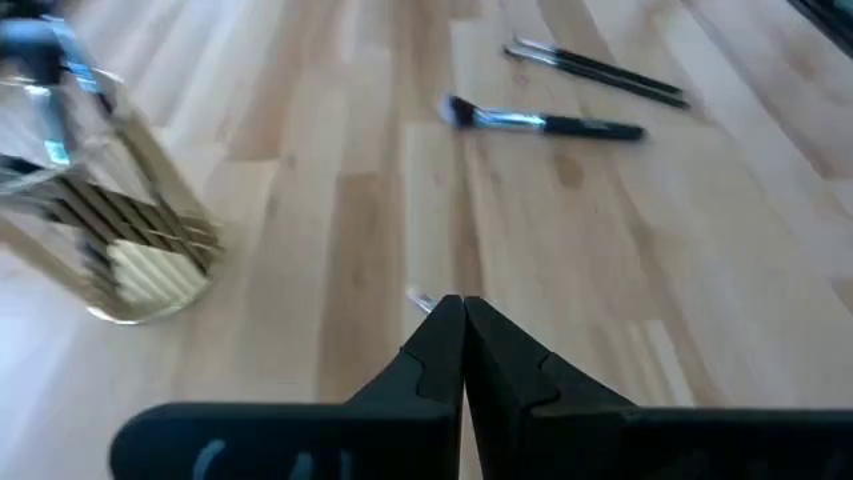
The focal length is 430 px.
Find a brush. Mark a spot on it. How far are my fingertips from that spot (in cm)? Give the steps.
Where the fingertips would meet: at (469, 320), depth ≈ 11.0 cm
Brush: at (460, 112), depth ≈ 30.5 cm
Ahead = object depth - fingertip depth = 30.5 - 11.0 = 19.5 cm
Right of the fingertips ≈ 1.2 cm
Down from the fingertips ≈ -11.2 cm
Straight-line distance = √(ahead² + right² + down²) = √(19.5² + 1.2² + (-11.2)²) = 22.5 cm
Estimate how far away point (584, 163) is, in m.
0.284
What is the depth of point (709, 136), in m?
0.294
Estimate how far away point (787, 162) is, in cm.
27.7
